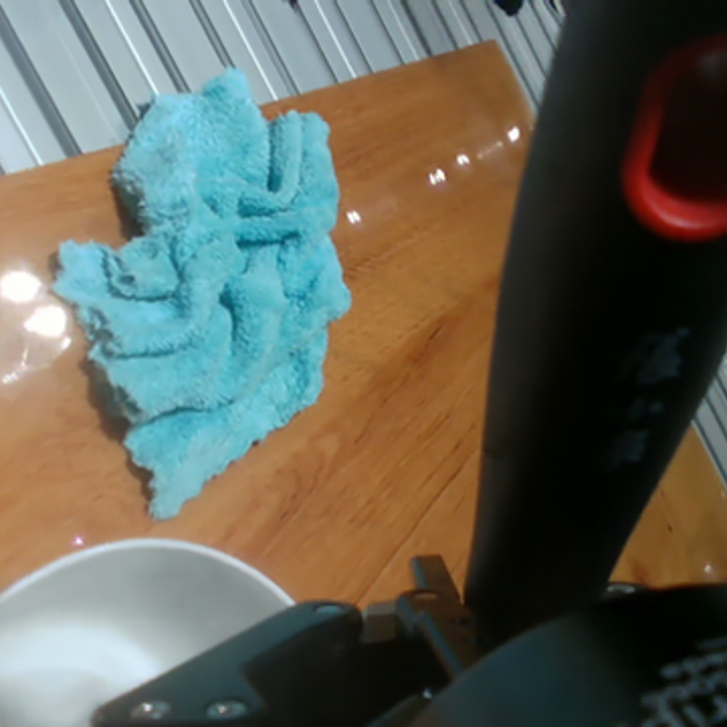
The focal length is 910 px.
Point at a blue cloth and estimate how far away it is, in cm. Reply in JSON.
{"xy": [209, 303], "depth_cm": 42.4}
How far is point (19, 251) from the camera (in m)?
0.40
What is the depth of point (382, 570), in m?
0.49
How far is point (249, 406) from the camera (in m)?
0.45
